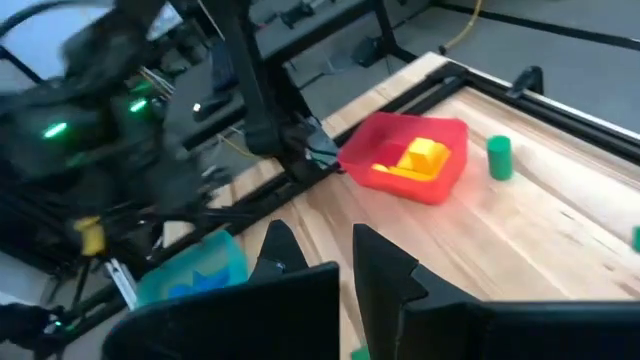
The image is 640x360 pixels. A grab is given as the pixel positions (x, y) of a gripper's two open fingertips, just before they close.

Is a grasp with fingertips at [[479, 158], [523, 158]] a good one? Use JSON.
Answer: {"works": true}

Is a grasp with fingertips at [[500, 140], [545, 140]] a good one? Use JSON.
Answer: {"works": false, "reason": "misses"}

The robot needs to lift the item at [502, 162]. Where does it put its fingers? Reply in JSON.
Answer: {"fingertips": [[480, 161], [520, 156]]}

